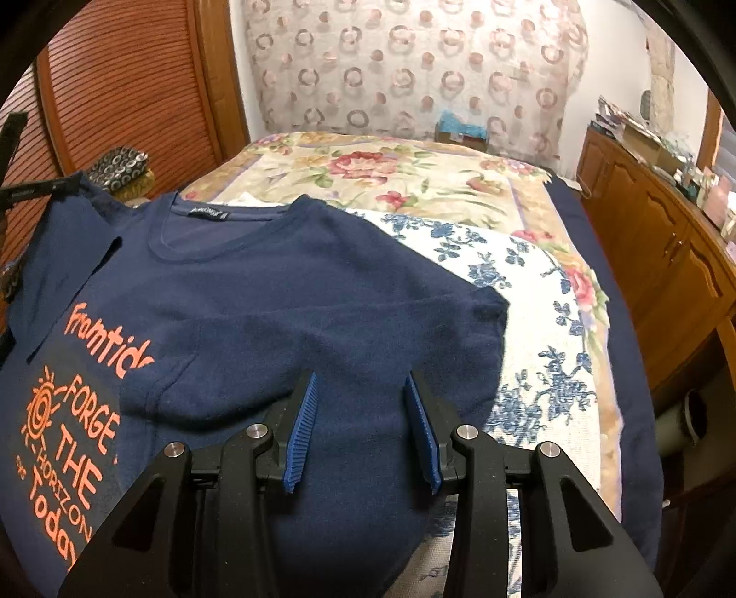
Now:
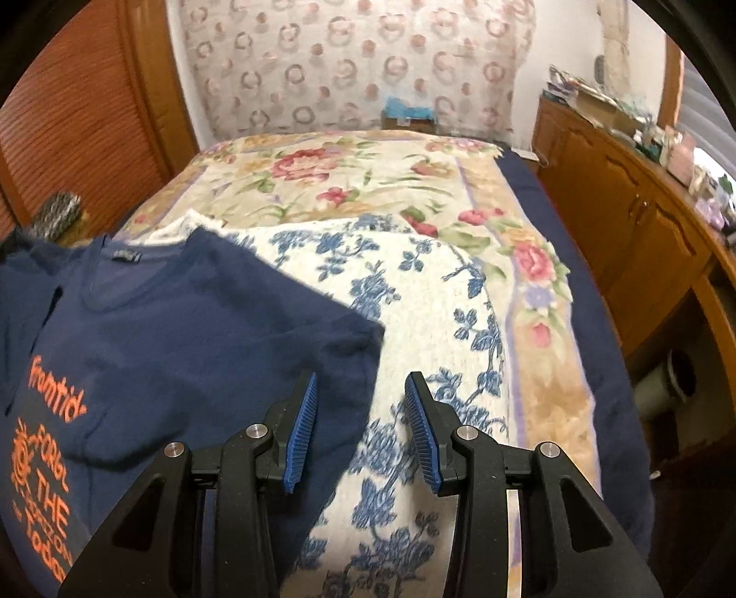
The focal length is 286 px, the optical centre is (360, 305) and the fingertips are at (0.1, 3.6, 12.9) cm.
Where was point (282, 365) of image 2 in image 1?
[422, 330]
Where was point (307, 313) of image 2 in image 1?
[440, 285]
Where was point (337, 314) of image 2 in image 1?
[470, 287]
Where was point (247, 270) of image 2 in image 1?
[372, 239]
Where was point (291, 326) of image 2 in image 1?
[426, 295]
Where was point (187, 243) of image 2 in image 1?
[291, 207]
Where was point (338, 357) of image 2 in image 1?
[480, 322]
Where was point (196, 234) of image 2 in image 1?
[302, 201]
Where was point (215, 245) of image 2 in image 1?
[329, 212]
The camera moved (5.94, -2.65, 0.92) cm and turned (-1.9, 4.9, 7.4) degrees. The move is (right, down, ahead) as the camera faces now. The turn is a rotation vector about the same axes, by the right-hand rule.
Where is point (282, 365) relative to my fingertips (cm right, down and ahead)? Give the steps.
Same point in image 1: (422, 330)
Lens distortion: small
With the camera's turn undone = (422, 330) rotated by (1.9, -4.9, -7.4) degrees = (399, 314)
Disparity in x = 399 − 282 = 117 px
Pixels from centre = 399 − 360 = 39 px
Depth = (focal length × move right − pixels from centre × move ahead) / disparity = (286 × 5.94 − 39 × 0.92) / 117 = (1698.84 − 35.88) / 117 = 1662.96 / 117 = 14.2 cm
Right of the camera ≈ -4.0 cm
Down from the camera ≈ 3.1 cm
From the fingertips = (right, down, depth) − fingertips = (-4.0, 3.1, 14.2) − (0.1, 3.6, 12.9) = (-4.1, -0.5, 1.3) cm
Would the fingertips close on that exact spot? maybe
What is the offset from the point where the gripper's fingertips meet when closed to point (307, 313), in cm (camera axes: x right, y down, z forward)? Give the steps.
Same point in image 1: (440, 285)
Lens distortion: small
With the camera's turn undone = (440, 285) rotated by (1.9, -4.9, -7.4) degrees = (411, 268)
Disparity in x = 411 − 307 = 104 px
Pixels from centre = 411 − 360 = 51 px
Depth = (focal length × move right − pixels from centre × move ahead) / disparity = (286 × 5.94 − 51 × 0.92) / 104 = (1698.84 − 46.92) / 104 = 1651.92 / 104 = 15.9 cm
Right of the camera = (x − centre x) × depth / focal length = (307 − 360) × 15.9 / 286 = -2.9 cm
Down from the camera = (y − centre y) × depth / focal length = (313 − 305) × 15.9 / 286 = 0.4 cm
From the fingertips = (right, down, depth) − fingertips = (-2.9, 0.4, 15.9) − (0.1, 3.6, 12.9) = (-3.0, -3.2, 3.0) cm
Would the fingertips close on that exact spot? no
